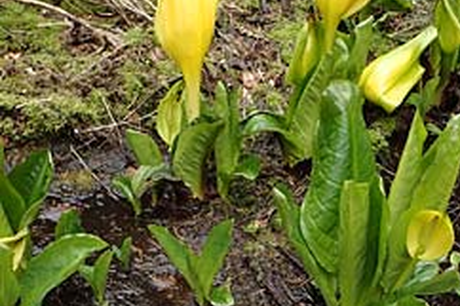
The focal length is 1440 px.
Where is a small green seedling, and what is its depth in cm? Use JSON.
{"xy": [200, 263], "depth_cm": 174.2}
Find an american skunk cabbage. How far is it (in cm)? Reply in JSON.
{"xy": [189, 12], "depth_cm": 179.3}
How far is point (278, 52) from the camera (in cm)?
244.2
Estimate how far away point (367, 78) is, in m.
2.07
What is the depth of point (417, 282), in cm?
169.0
